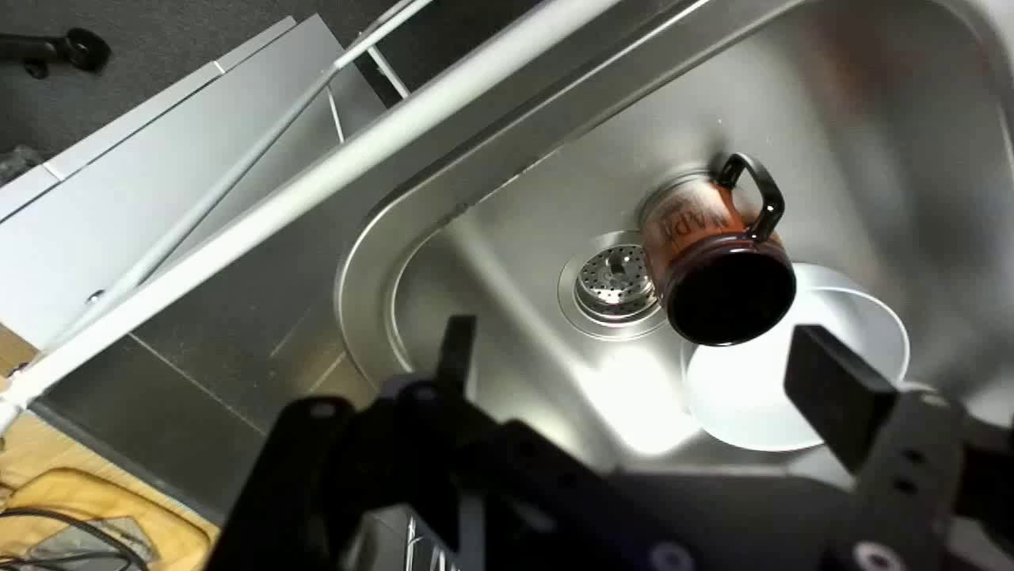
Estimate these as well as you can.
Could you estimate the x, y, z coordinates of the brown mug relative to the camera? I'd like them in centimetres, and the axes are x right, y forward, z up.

(13.9, 39.0, 1.4)

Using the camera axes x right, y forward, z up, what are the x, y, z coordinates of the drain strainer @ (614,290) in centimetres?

(8.7, 49.6, -0.3)

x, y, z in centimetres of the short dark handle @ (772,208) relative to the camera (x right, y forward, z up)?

(16.9, 37.7, 5.1)

